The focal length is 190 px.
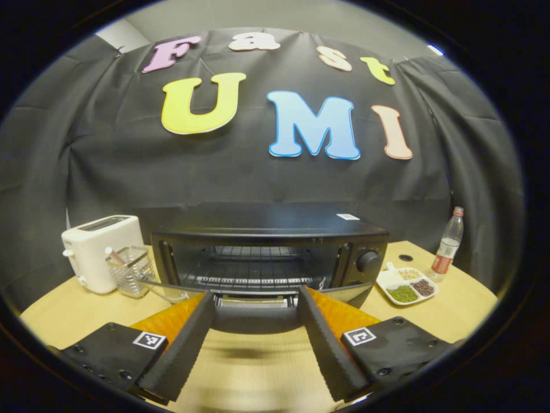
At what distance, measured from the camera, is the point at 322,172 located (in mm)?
637

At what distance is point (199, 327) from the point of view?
90mm

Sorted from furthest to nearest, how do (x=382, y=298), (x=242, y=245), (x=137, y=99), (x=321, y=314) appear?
(x=137, y=99)
(x=382, y=298)
(x=242, y=245)
(x=321, y=314)

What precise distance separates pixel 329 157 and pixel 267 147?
23.0 cm

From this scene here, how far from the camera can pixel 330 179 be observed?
642 mm

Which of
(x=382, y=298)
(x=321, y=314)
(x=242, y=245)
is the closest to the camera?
(x=321, y=314)

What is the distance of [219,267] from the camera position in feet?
1.341

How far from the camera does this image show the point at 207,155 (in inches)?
22.91

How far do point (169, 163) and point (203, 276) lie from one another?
46.7 cm

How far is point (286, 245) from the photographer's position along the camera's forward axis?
0.234 metres

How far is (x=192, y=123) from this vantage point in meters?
0.560

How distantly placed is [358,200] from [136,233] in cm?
77.2

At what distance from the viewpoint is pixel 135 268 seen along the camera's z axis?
0.303m

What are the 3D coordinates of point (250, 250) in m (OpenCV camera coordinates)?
(-0.066, 0.138, 0.484)

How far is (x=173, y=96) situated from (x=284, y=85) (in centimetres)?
46.3

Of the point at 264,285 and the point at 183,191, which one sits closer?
the point at 264,285

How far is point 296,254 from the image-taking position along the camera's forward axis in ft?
1.577

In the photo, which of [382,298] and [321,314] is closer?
[321,314]

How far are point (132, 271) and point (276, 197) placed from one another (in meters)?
0.502

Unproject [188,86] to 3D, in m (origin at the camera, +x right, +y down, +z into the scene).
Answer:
(-0.337, -0.581, 0.548)

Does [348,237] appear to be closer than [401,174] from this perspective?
Yes

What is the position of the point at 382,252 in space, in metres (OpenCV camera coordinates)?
(0.174, 0.081, 0.248)

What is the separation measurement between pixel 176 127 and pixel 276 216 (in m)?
0.551
